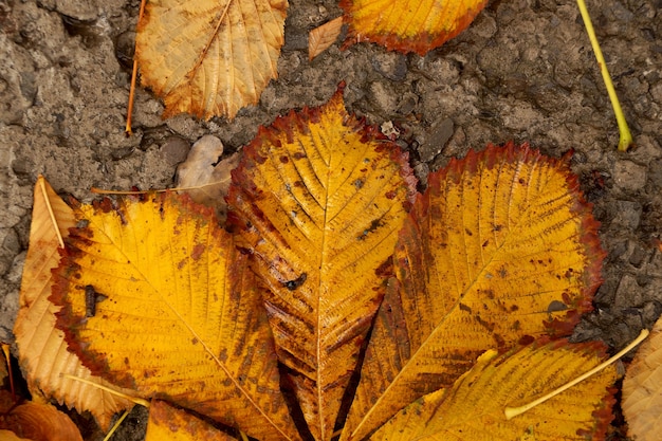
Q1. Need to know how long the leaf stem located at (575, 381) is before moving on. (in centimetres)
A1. 6.0

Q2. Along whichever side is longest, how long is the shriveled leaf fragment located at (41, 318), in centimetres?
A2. 10.6

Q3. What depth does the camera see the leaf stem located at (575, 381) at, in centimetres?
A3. 34.8

